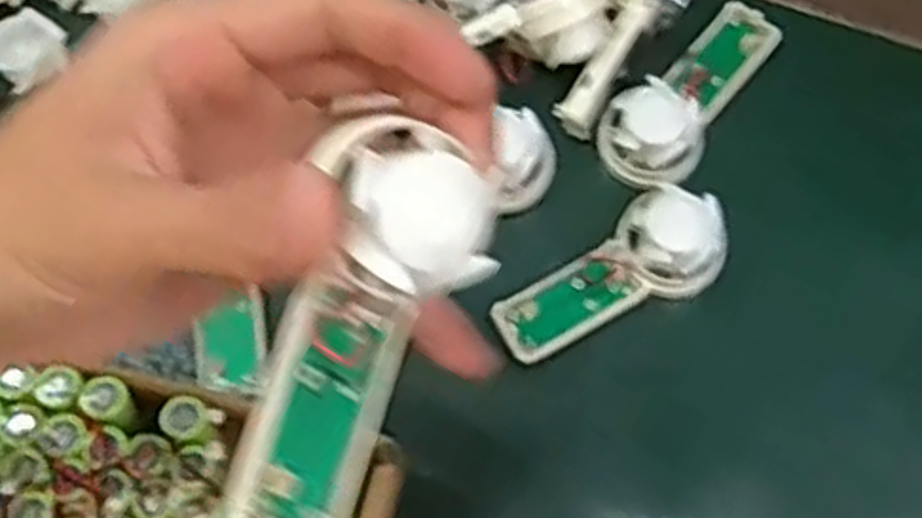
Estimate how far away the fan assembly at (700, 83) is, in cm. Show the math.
Opposite edges: (740, 2), (620, 181)
Real span ≈ 8.7 cm
Span in the image = √((740 − 620)² + (181 − 2)²) = 216 px
Focal length ≈ 1130 px
Depth = focal length × real span ÷ span in the image = 1130 × 8.7 ÷ 216 = 45.5 cm
